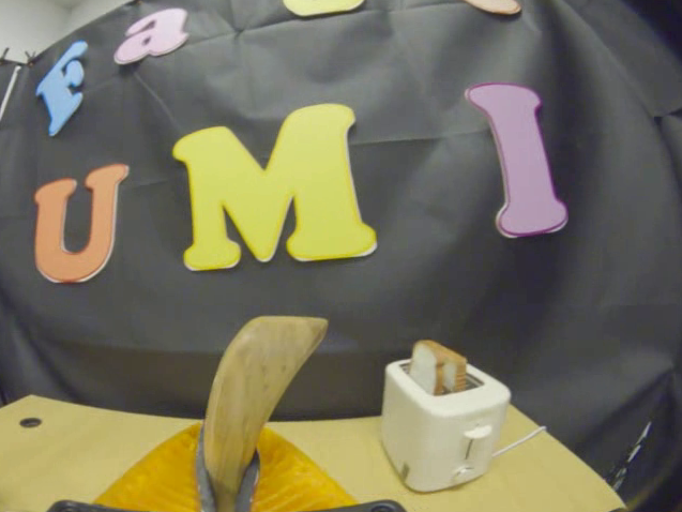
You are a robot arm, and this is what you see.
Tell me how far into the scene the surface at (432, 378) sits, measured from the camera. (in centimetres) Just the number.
44.3
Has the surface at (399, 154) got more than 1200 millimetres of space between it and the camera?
No.
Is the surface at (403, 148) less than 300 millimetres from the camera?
No.
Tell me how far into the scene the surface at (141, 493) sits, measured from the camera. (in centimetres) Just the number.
6.5
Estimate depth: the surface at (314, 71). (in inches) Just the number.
24.8
